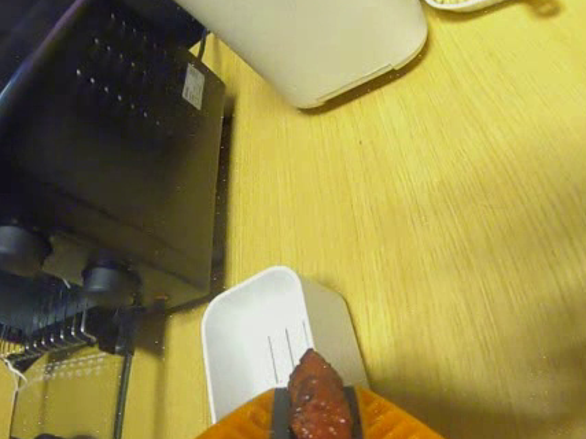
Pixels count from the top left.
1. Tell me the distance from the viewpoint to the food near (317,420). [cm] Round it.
11
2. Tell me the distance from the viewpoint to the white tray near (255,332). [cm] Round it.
25
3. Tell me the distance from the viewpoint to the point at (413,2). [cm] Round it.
27
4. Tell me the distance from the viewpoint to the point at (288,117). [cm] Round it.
36
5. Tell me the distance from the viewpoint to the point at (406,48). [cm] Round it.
28
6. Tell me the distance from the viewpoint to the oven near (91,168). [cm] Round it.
25
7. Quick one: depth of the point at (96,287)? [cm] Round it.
26
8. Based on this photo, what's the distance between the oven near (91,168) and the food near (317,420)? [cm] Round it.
21
